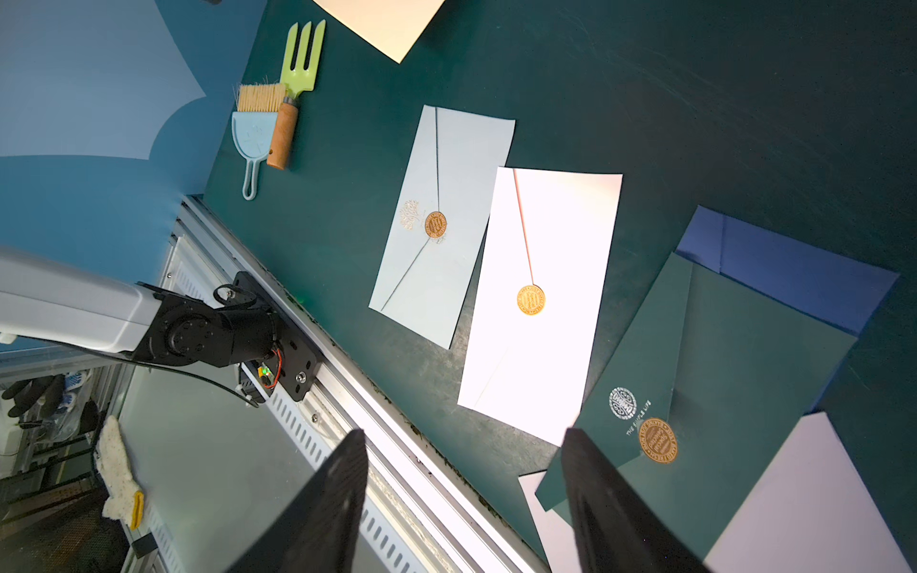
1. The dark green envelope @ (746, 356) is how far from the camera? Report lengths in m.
It's roughly 0.226 metres from the lens.
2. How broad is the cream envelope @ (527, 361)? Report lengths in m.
Roughly 0.109 metres.
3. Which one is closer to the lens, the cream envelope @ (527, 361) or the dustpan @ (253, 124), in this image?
The closer one is the cream envelope.
